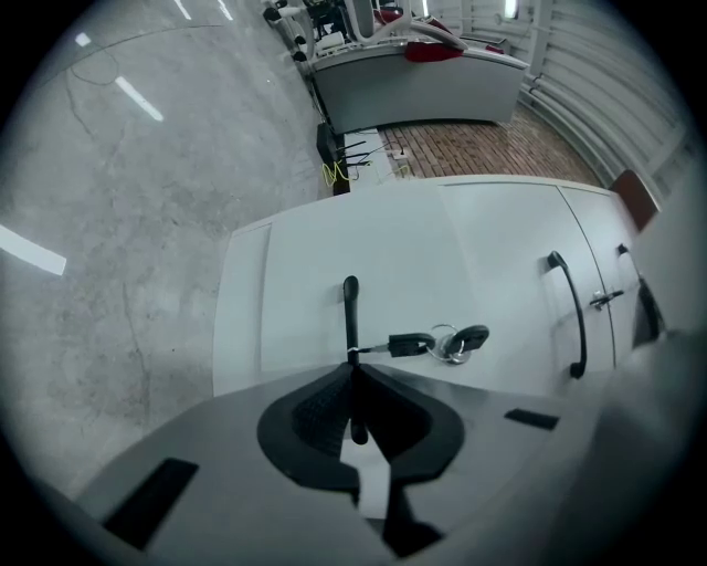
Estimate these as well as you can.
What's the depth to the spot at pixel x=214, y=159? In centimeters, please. 16.9 cm
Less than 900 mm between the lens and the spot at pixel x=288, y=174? yes
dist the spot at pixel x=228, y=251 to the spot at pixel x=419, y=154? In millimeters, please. 1185 mm
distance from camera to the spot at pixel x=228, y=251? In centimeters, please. 19.8 cm
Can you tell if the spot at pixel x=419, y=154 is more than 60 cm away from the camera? yes
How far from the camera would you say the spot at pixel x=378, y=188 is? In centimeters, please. 16.3 cm
